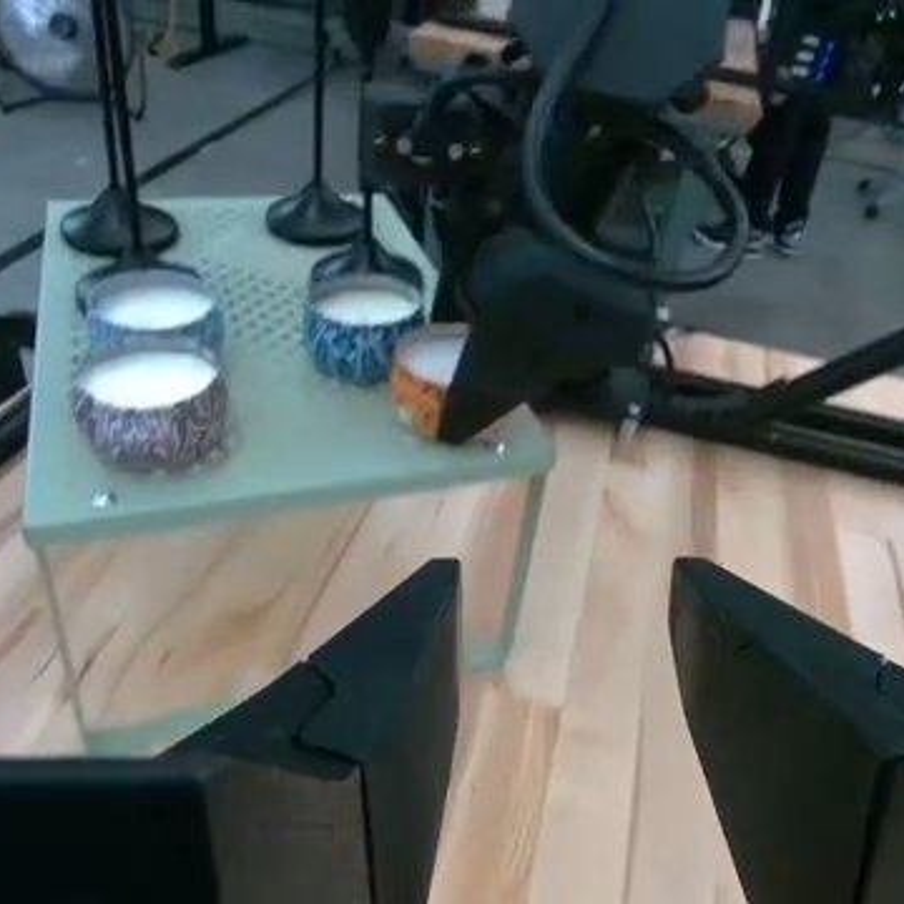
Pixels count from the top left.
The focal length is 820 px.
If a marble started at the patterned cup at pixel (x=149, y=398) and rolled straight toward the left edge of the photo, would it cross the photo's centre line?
no
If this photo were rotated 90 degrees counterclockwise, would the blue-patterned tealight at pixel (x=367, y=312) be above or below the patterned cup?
above
